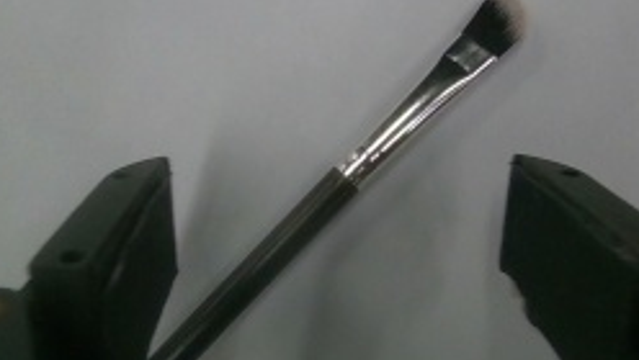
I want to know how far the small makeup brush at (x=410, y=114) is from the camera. The distance from the camera to the small makeup brush at (x=410, y=114) is 0.125 metres.
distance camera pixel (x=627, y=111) Pixel (x=627, y=111) lies at roughly 0.127 metres from the camera.
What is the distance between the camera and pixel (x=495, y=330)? Pixel (x=495, y=330) has a depth from the camera of 0.124 metres.
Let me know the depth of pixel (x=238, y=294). Pixel (x=238, y=294) has a depth from the camera of 0.121 metres.
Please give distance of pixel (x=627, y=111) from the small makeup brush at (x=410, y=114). Going straight from pixel (x=627, y=111) to the small makeup brush at (x=410, y=114) covers 0.048 metres.
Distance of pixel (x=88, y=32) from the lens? The distance between the lens and pixel (x=88, y=32) is 0.123 metres.
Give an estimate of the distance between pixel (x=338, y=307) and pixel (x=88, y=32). A string stretched from pixel (x=338, y=307) to pixel (x=88, y=32) would measure 0.083 metres.
